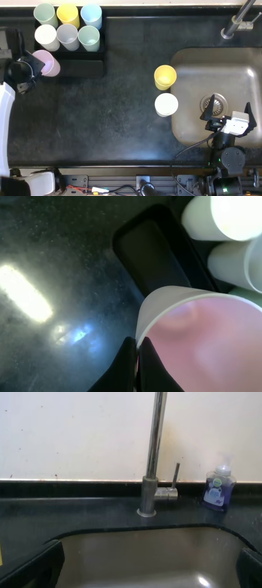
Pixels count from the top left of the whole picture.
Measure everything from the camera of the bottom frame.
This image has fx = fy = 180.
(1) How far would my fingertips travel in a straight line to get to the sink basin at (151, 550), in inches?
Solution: 13.3 inches
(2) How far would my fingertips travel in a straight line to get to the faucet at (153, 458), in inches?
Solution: 12.1 inches
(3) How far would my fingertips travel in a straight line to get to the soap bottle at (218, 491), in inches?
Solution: 17.3 inches
